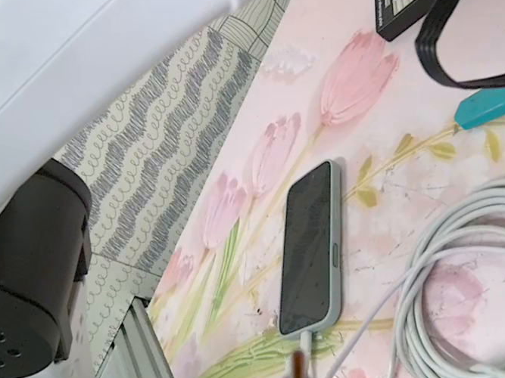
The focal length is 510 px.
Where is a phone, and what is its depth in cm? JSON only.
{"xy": [313, 199], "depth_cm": 48.0}
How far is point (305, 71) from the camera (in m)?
0.62
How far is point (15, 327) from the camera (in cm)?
22.5
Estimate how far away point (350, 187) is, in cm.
46.3
